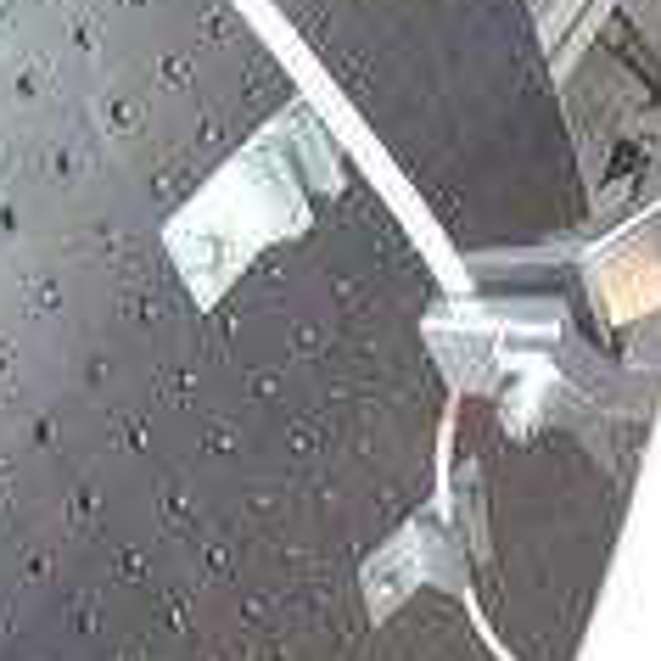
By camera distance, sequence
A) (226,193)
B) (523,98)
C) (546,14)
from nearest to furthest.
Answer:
(226,193), (523,98), (546,14)

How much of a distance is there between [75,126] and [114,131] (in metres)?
0.014

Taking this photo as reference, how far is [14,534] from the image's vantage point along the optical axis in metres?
0.174

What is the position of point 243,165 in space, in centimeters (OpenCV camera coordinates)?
(-3.2, -4.6, 21.4)

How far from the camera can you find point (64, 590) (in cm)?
18.5

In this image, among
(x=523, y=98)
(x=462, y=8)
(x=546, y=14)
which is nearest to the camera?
(x=462, y=8)

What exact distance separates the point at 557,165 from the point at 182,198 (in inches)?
10.30

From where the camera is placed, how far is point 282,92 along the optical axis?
235 mm

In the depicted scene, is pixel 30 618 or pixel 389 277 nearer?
pixel 30 618

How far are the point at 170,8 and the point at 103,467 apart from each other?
12.9 cm

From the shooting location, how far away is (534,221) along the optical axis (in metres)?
0.348

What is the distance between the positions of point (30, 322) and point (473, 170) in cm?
23.0

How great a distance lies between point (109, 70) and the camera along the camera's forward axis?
0.625ft

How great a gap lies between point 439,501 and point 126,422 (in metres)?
0.163

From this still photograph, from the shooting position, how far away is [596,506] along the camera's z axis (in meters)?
0.411

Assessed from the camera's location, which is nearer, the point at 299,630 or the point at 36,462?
the point at 36,462

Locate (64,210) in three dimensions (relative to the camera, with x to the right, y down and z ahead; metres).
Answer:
(-0.090, -0.030, 0.183)

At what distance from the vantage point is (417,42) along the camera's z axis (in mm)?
282

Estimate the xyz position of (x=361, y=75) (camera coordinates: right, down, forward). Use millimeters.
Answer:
(14, -88, 260)

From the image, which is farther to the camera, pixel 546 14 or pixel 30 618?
pixel 546 14

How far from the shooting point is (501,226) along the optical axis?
0.327 metres

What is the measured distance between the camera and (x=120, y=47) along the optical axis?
193 millimetres

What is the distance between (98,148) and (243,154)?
0.054m
